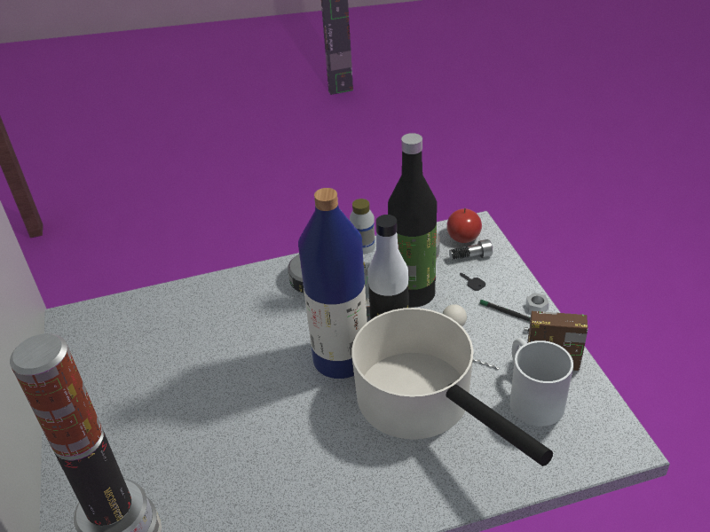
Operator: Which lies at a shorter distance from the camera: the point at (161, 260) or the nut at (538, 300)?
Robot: I'd say the nut at (538, 300).
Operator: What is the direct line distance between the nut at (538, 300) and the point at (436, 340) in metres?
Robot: About 0.21 m apart.
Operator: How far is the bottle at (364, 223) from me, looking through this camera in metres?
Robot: The camera is 1.36 m from the bottle at (364, 223).
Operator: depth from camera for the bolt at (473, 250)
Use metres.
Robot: Depth: 1.36 m.
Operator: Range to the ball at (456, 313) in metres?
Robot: That's 1.22 m.
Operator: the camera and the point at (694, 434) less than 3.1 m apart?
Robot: Yes
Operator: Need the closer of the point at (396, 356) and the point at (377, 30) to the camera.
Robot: Pretty sure it's the point at (396, 356).
